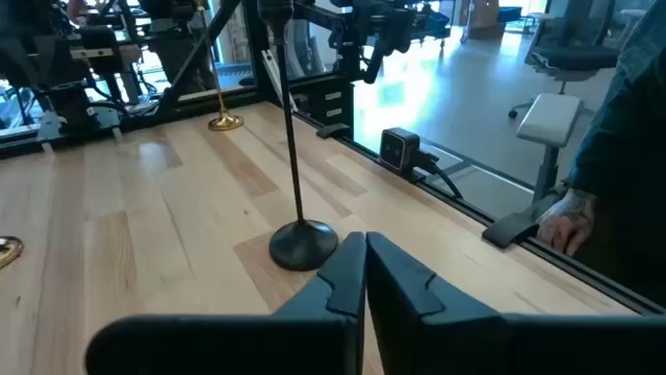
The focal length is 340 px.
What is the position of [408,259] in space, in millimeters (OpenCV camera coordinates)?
(18, 17, 83)

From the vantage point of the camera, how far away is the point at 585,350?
0.117 feet

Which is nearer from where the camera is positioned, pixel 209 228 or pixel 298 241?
pixel 298 241

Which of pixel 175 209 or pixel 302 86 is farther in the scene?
pixel 302 86

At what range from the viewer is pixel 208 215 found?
1.344ft

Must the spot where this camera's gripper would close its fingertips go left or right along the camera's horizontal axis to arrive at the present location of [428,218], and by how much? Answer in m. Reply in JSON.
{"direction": "right", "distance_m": 0.097}

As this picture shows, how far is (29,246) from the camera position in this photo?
0.37m

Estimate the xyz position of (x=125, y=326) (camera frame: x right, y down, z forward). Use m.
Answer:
(-0.022, 0.014, 0.035)

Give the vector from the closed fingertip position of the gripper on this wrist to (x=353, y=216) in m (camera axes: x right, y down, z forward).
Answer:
(0.011, 0.011, 0.285)

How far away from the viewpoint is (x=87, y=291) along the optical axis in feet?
1.02

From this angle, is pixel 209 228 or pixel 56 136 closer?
pixel 209 228

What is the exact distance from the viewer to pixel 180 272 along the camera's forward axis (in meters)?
0.33

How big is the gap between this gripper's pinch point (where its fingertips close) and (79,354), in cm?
27.6

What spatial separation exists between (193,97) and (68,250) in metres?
0.47

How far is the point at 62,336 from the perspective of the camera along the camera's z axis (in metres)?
0.27

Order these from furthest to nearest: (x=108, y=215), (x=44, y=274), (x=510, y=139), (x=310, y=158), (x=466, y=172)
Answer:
(x=510, y=139) > (x=466, y=172) > (x=310, y=158) > (x=108, y=215) > (x=44, y=274)

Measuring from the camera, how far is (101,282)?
320 mm

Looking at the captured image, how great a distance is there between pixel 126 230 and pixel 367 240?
0.39 m

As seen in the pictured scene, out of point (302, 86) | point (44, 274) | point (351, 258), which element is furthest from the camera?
point (302, 86)

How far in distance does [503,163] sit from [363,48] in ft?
4.95

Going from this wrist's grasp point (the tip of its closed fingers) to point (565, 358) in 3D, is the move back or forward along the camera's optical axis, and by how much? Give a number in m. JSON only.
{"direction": "back", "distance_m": 0.073}

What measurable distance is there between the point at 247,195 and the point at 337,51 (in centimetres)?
58.7

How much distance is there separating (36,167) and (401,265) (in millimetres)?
691

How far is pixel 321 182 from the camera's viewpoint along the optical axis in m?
0.47

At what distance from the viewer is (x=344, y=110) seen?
0.92m

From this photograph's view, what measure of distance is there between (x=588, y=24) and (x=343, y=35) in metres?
2.14

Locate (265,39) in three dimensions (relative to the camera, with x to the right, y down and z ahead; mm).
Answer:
(-152, -332, 736)
